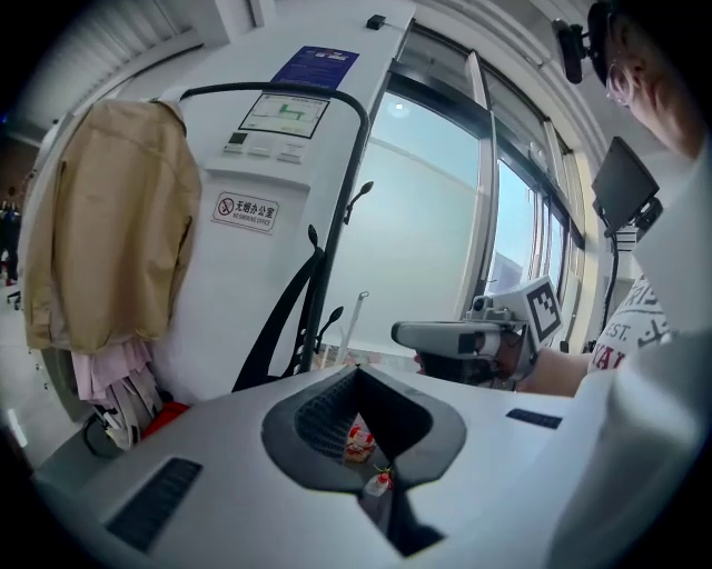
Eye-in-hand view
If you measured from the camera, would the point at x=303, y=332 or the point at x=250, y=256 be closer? the point at x=303, y=332
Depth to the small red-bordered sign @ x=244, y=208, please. around 51 cm
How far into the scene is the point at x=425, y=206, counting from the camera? around 95 cm
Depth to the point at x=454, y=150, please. around 97 cm
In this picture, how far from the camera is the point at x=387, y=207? around 91 cm
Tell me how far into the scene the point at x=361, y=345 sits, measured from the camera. around 99 cm
